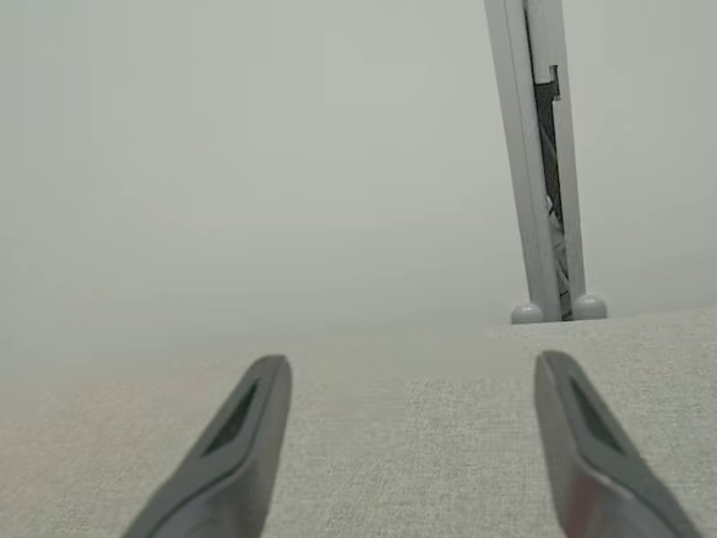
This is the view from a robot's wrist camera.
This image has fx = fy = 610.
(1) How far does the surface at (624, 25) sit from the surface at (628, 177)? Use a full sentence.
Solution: Measured in 3D, the distance from the surface at (628, 177) to the surface at (624, 25) is 149 mm.
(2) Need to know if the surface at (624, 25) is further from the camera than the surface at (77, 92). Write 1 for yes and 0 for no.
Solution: 0
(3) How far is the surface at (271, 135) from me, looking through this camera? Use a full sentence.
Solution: In camera coordinates, the surface at (271, 135) has a depth of 696 mm.
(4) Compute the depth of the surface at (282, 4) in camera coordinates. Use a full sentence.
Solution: Looking through the camera, the surface at (282, 4) is about 630 mm away.
